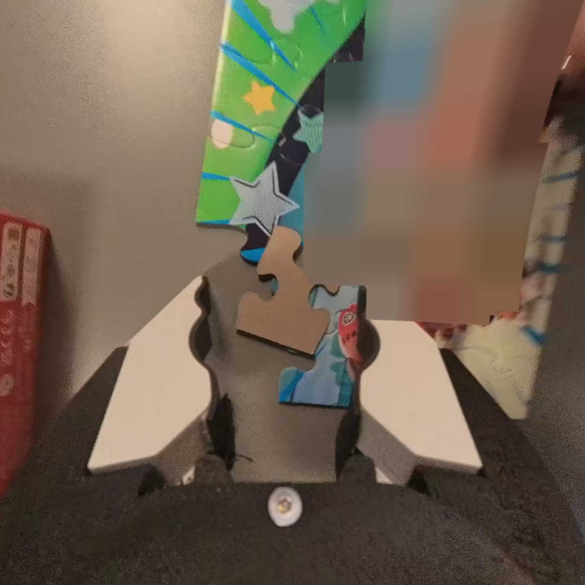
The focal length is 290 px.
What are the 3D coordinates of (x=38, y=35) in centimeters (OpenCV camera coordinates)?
(-11.1, -11.2, 13.2)

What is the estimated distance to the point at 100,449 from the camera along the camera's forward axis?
59mm

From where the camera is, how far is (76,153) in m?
0.136

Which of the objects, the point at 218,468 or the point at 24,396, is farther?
the point at 24,396

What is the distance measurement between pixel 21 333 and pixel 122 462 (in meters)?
0.105

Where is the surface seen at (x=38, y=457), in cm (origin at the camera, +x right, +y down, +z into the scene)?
(-5.3, 3.5, 5.8)

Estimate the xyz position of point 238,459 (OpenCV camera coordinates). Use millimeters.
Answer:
(-31, 96, 158)

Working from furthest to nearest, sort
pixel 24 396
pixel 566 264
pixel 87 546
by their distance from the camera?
pixel 566 264
pixel 24 396
pixel 87 546

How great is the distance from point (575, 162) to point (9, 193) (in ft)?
1.062

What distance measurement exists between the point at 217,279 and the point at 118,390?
0.086 metres

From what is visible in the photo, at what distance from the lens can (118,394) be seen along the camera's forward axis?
0.072 metres

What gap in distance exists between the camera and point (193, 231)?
5.88 inches

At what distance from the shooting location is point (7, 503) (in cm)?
5.0

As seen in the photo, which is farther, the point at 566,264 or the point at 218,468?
the point at 566,264

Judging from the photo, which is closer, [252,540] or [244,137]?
[252,540]

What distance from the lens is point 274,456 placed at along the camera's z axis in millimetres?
163

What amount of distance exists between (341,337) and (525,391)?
0.142 m

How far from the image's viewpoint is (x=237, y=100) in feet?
0.496

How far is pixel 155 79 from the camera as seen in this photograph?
0.143 meters

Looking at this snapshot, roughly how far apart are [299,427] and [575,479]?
0.730ft

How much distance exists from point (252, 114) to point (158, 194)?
6.2 cm

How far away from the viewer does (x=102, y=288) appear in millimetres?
140

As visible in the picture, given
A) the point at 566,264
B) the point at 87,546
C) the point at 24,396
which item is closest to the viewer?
the point at 87,546
